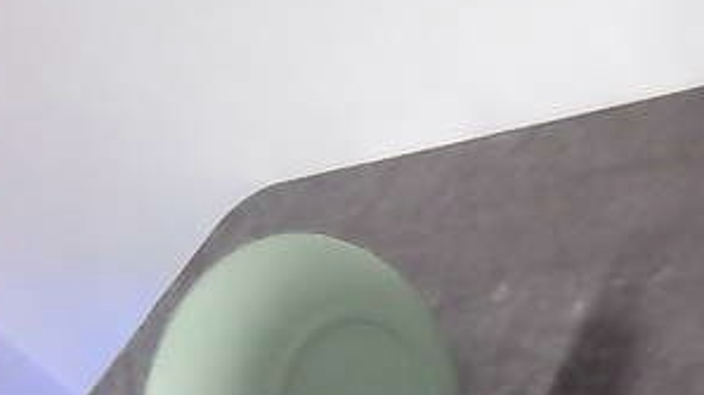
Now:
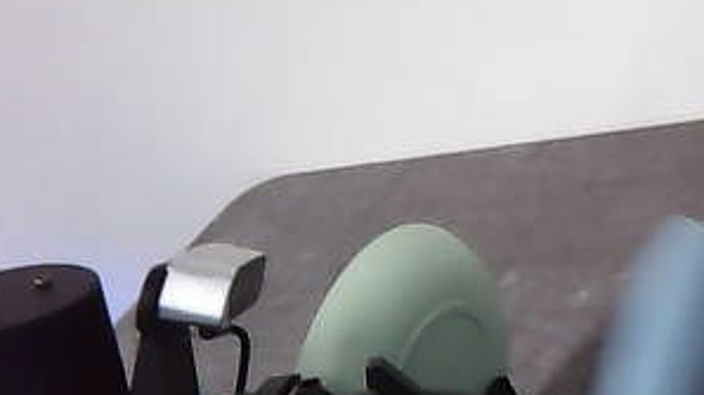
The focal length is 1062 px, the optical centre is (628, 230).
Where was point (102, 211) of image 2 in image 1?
[102, 237]
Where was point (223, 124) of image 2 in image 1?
[202, 138]
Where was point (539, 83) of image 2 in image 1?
[520, 65]
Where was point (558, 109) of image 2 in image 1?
[545, 90]
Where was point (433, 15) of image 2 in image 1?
[395, 3]
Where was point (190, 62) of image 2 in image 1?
[156, 78]
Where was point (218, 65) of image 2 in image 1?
[185, 78]
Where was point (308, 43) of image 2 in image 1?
[271, 47]
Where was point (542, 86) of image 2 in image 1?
[523, 67]
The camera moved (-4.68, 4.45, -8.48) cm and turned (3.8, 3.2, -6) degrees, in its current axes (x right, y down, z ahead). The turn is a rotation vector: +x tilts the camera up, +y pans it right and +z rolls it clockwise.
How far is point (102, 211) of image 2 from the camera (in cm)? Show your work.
Same point in image 1: (102, 237)
Lens distortion: small
Without the rotation = (102, 237) rotated by (-3.8, -3.2, 6) degrees = (24, 249)
Parallax in x = 24 - 102 = -78 px
Pixels from centre = 24 - 628 = -604 px
Depth = (focal length * move right - pixels from centre * move ahead) / parallax = (1062 * (-4.68) - (-604) * (-8.48)) / (-78) = (-4970.16 - 5121.92) / (-78) = -10092.08 / (-78) = 129.4 cm
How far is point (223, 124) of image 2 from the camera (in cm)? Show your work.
Same point in image 1: (202, 138)
Lens distortion: small
Without the rotation = (202, 138) rotated by (-3.8, -3.2, 6) degrees = (143, 159)
Parallax in x = 143 - 223 = -80 px
Pixels from centre = 143 - 628 = -485 px
Depth = (focal length * move right - pixels from centre * move ahead) / parallax = (1062 * (-4.68) - (-485) * (-8.48)) / (-80) = (-4970.16 - 4112.8) / (-80) = -9082.96 / (-80) = 113.5 cm
